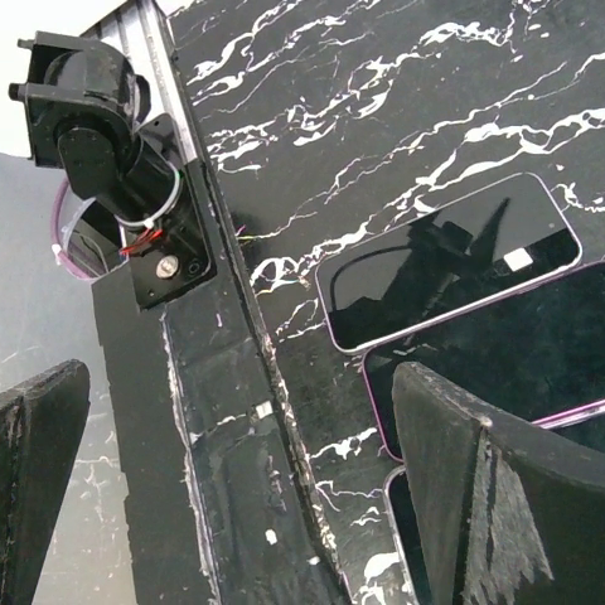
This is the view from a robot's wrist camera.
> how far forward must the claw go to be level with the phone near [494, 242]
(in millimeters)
The phone near [494, 242]: 147 millimeters.
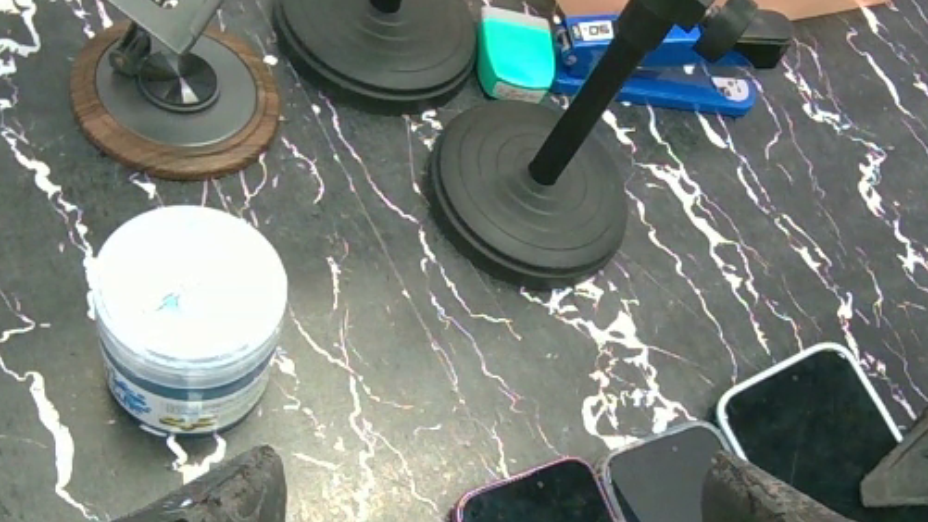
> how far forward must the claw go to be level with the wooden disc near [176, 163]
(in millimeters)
The wooden disc near [176, 163]: 223 millimeters.
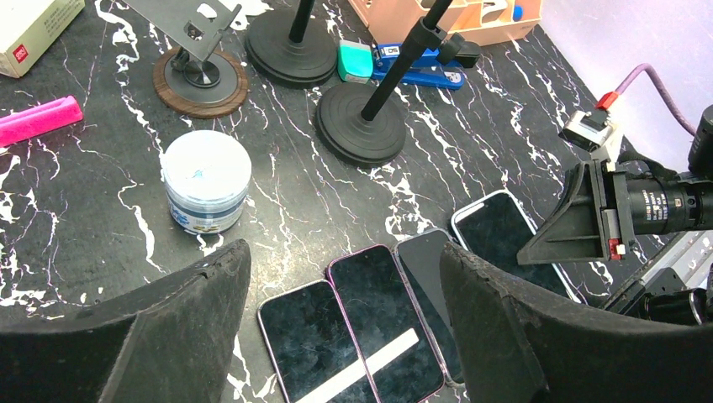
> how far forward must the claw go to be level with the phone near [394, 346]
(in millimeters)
The phone near [394, 346]: 31 millimeters.
